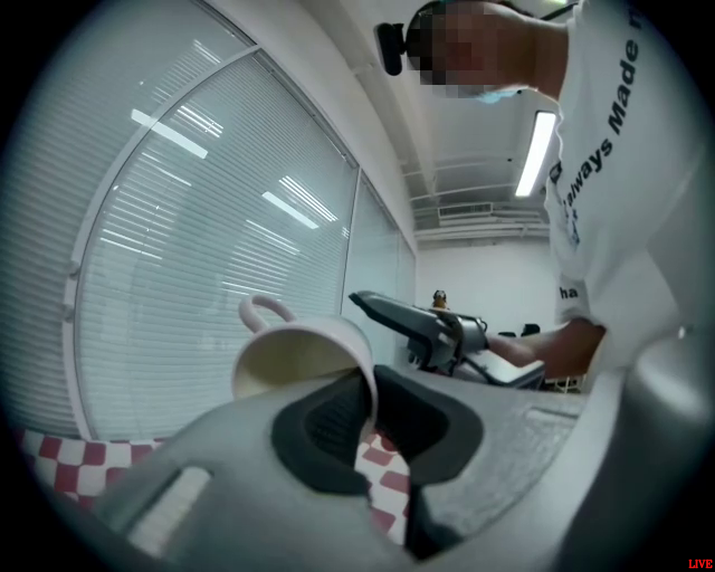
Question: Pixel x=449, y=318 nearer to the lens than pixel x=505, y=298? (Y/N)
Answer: Y

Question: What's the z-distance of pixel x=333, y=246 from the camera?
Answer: 94.9 cm

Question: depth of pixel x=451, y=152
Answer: 185.3 cm

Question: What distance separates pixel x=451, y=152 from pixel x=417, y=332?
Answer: 281.3 cm

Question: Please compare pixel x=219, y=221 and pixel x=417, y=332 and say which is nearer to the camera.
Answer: pixel x=417, y=332

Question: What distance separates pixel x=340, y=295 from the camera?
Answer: 99.4 cm

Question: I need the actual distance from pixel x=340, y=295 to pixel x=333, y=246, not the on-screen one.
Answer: 29.2 cm

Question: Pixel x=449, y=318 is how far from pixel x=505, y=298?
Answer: 331.7 cm

